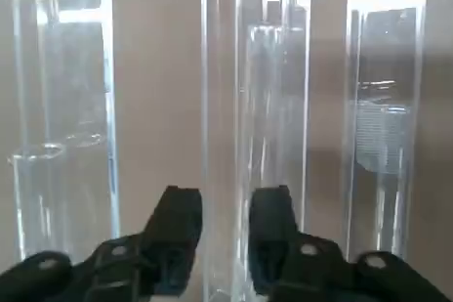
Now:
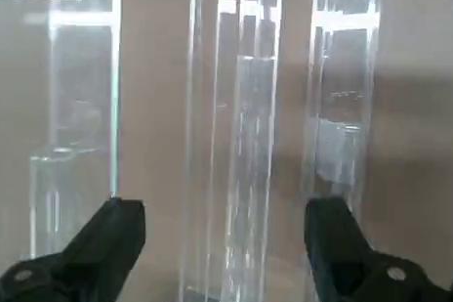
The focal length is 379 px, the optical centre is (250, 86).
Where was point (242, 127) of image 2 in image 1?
[269, 115]
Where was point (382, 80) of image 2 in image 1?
[432, 58]
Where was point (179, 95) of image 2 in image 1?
[196, 81]
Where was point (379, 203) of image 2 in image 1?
[432, 198]
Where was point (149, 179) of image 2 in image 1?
[169, 175]
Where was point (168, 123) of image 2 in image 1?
[186, 113]
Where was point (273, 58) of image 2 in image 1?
[302, 34]
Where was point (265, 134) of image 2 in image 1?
[295, 122]
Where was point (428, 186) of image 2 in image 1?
out of view
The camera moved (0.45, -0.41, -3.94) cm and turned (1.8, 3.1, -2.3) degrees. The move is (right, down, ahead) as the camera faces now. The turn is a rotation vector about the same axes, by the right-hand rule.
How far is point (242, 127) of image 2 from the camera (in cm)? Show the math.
Same point in image 1: (269, 115)
Lens distortion: small
With the camera's turn undone = (269, 115) rotated by (-1.8, -3.1, 2.3) degrees = (247, 127)
Parallax in x = 247 - 242 = 5 px, too small to triangulate
Depth: about 33.1 cm
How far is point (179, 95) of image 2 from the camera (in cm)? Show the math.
Same point in image 1: (196, 81)
Lens distortion: small
With the camera's turn undone = (196, 81) rotated by (-1.8, -3.1, 2.3) degrees = (175, 90)
Parallax in y = 90 - 95 = -5 px, too small to triangulate
Depth: about 35.3 cm
